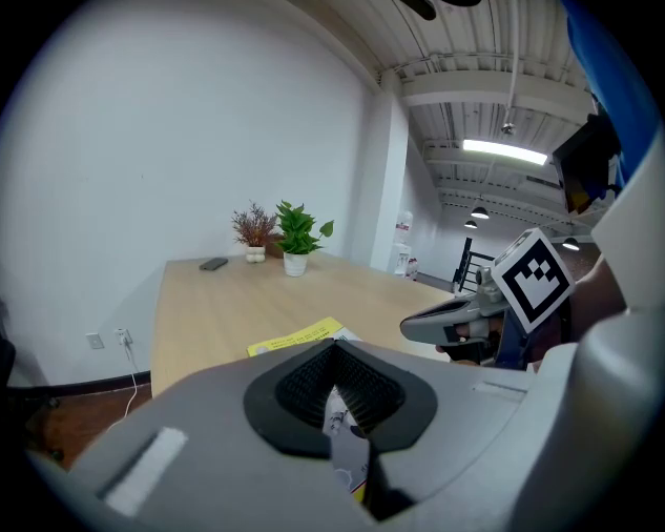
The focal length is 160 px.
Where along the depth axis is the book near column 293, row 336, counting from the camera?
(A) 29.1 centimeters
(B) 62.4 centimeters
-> (A)
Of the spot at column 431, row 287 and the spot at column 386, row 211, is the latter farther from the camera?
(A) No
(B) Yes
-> (B)
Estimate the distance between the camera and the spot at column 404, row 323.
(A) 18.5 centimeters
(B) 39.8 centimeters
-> (A)
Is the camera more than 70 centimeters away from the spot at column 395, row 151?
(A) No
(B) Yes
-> (B)
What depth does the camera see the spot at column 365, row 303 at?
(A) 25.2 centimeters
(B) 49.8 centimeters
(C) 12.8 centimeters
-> (B)
